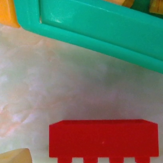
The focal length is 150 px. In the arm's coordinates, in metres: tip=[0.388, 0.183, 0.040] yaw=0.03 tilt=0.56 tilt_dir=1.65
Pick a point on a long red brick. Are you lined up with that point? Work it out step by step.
Long red brick: at (103, 138)
Going straight down, the gripper lands at: (100, 153)
Gap right in the picture ~ 0.002 m
Gap up in the picture ~ 0.009 m
Picture right, in the arm's axes = (cos(yaw), sin(yaw)) = (cos(0.03), sin(0.03)) = (1.000, 0.030)
Picture up, in the arm's axes = (-sin(yaw), cos(yaw)) = (-0.030, 1.000)
Move = gap right * picture right + gap up * picture up = 0.002 * (1.000, 0.030) + 0.009 * (-0.030, 1.000) = (0.002, 0.009) m
Goal = tip + move = (0.388, 0.183) + (0.002, 0.009) = (0.390, 0.192) m
Distance to move = sqrt(0.002**2 + 0.009**2) = 0.009 m
Lined up (within 0.02 m)? 0.009 < 0.02, so yes
